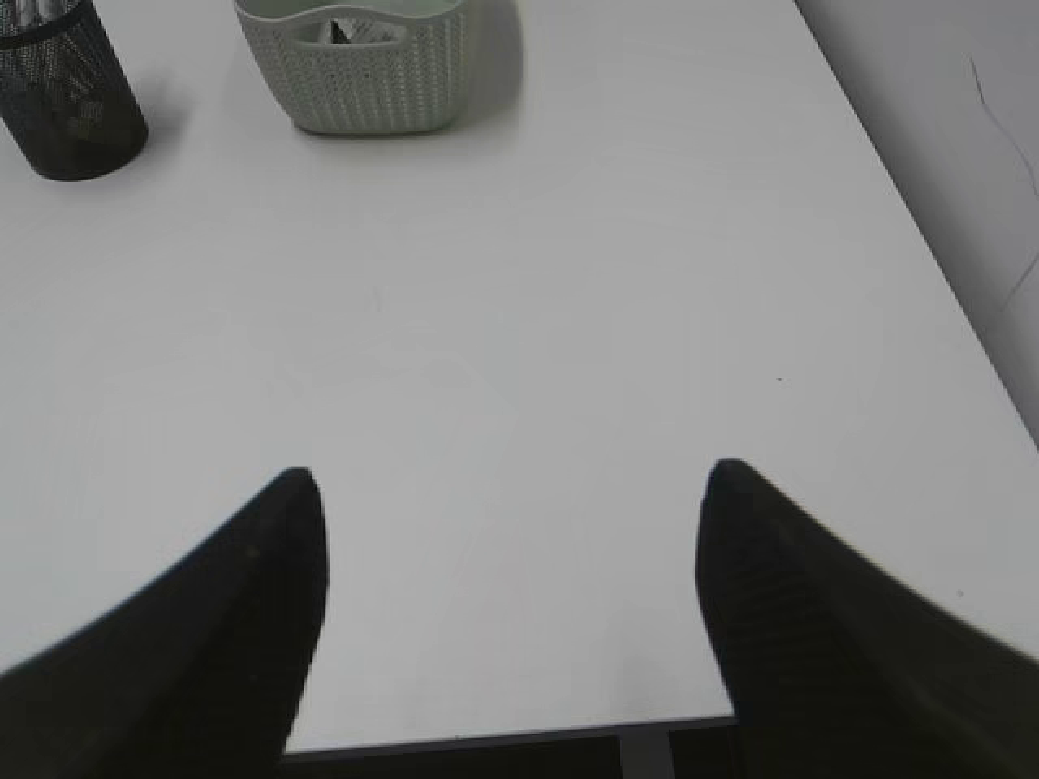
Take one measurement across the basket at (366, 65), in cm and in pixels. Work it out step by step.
True size ≈ 12.7 cm
Opposite edges: (260, 67), (468, 67)
Size in pixels = 468 - 260 = 208 px
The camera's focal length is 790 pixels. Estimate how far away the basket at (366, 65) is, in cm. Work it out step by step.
Distance from the camera = focal length · true size / size in pixels = 790 · 12.7 / 208 = 48.2 cm
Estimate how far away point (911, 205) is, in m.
0.521
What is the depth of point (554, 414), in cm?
39.1
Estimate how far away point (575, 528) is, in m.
0.354
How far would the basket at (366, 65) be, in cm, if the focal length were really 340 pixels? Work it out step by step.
Distance from the camera = focal length · true size / size in pixels = 340 · 12.7 / 208 = 20.8 cm
